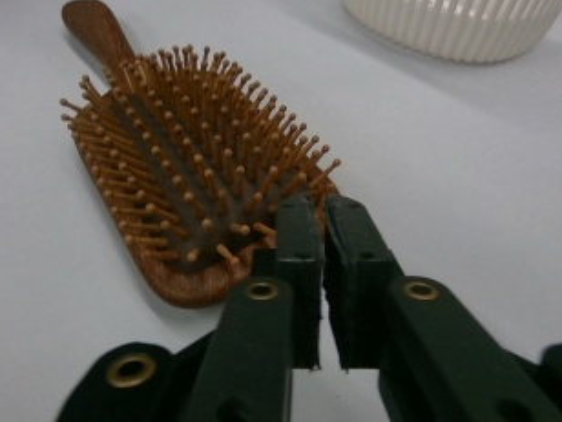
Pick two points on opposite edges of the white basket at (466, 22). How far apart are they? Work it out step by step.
Real span ≈ 11.6 cm
Edges: (362, 22), (551, 22)
Span in pixels = 551 − 362 = 189 px
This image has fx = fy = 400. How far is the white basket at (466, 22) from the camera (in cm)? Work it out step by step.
Distance = focal length × real span ÷ span in pixels = 400 × 11.6 ÷ 189 = 24.6 cm
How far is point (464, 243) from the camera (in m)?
0.16
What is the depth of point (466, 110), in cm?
22.3
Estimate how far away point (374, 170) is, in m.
0.19
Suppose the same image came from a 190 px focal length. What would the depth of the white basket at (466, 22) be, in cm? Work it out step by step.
Distance = focal length × real span ÷ span in pixels = 190 × 11.6 ÷ 189 = 11.7 cm
